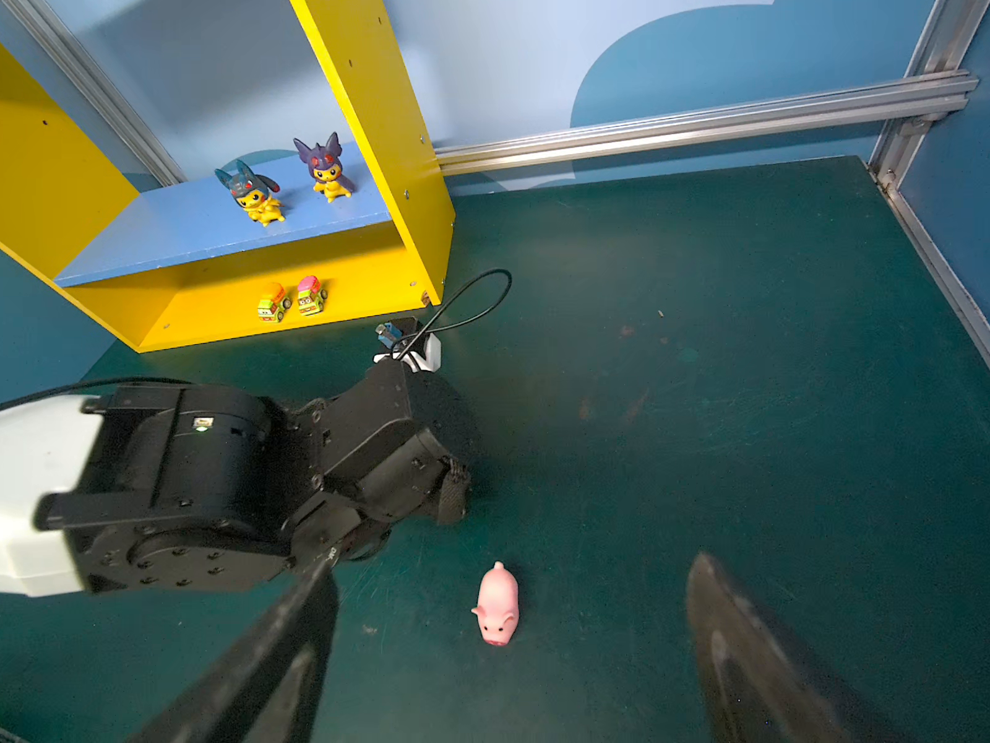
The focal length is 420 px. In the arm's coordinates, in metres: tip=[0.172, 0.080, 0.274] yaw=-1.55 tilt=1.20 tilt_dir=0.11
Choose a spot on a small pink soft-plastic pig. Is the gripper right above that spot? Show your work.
Small pink soft-plastic pig: at (495, 610)
Going straight down, the gripper lands at: (590, 694)
Gap right in the image ≈ -0.063 m
Gap up in the image ≈ 0.046 m
Image right, in the arm's axes = (cos(yaw), sin(yaw)) = (cos(-1.55), sin(-1.55)) = (0.021, -1.000)
Image up, in the arm's axes = (-sin(yaw), cos(yaw)) = (1.000, 0.021)
Move = gap right × image right + gap up × image up = -0.063 × (0.021, -1.000) + 0.046 × (1.000, 0.021) = (0.045, 0.064) m
New position = tip + move = (0.172, 0.080) + (0.045, 0.064) = (0.217, 0.144) m
Distance to move = √(0.045² + 0.064²) = 0.078 m
Lined up (within 0.02 m)? 0.078 ≥ 0.02, so no
